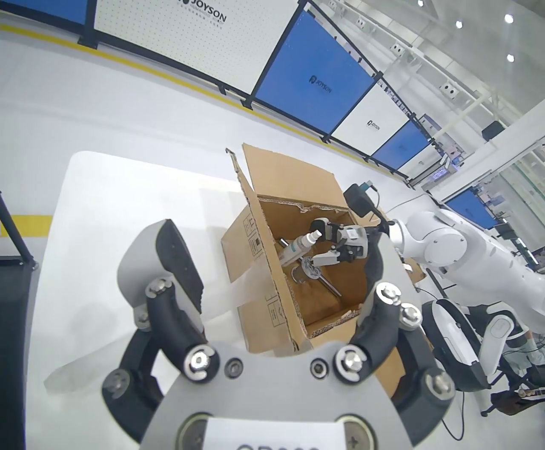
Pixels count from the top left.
Prompt: Depth reading at the spot at x=122, y=194?
Response: 0.39 meters.

Prompt: Give the 3D distance separating the spot at x=287, y=191 and the spot at x=208, y=304.
Response: 0.26 meters.

Prompt: I need to know which is nearer the camera, the spot at x=287, y=191 or the spot at x=355, y=169.
Response: The spot at x=287, y=191.

Prompt: distance camera the spot at x=163, y=112
Response: 1.47 meters.

